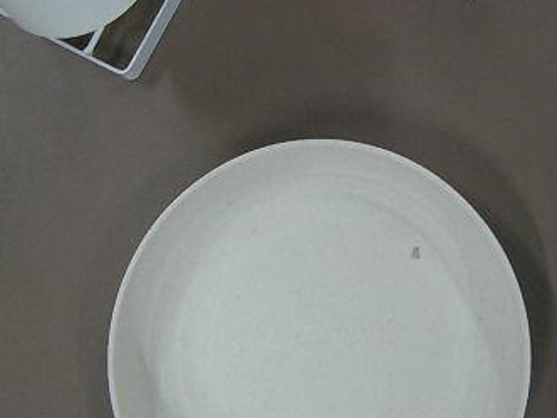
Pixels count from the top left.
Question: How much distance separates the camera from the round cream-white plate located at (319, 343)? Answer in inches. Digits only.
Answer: 15.5

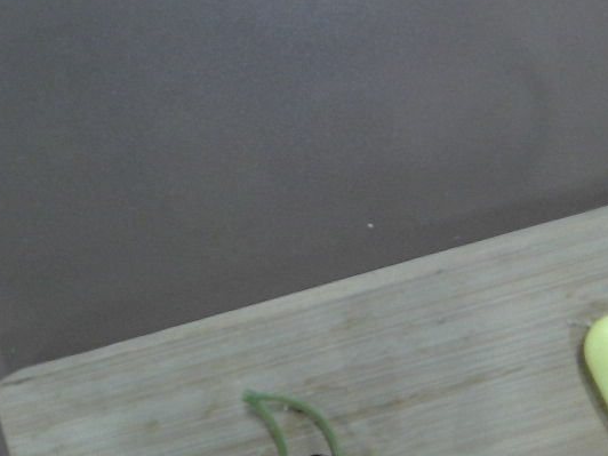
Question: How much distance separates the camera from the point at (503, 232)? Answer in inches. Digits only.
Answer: 7.2

